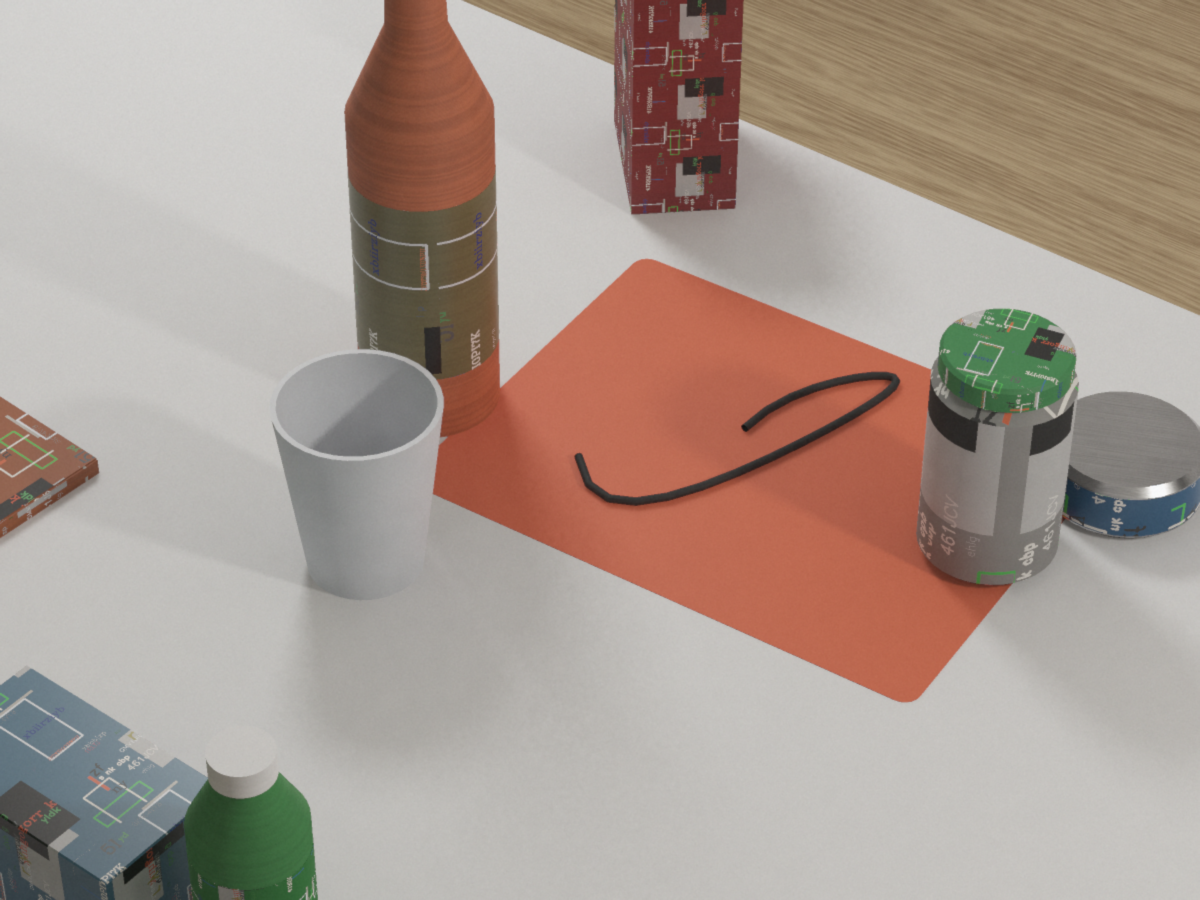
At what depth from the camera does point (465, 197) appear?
5.364ft

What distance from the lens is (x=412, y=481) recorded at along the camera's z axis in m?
1.584

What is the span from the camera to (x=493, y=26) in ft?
6.665

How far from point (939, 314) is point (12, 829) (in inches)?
25.07

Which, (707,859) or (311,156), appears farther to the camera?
(311,156)

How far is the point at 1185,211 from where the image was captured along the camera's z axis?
10.173 ft

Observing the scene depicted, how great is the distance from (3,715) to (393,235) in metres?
0.328

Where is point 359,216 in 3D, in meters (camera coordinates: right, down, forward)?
(-0.123, -0.119, 1.653)

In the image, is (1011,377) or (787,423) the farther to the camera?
(787,423)

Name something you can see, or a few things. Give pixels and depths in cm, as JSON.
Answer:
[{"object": "cup", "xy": [360, 496], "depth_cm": 157.5}, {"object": "jar", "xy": [997, 446], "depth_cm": 157.5}]

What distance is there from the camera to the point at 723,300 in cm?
182.0

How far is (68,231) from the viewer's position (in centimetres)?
186.7

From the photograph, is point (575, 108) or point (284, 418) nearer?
point (284, 418)

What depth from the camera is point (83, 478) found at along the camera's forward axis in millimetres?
1698

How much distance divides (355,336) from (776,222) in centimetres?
26.1

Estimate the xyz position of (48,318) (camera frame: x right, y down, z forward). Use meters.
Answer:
(-0.308, -0.073, 1.806)

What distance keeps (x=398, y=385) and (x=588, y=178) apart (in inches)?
12.88

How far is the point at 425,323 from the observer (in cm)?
167.7
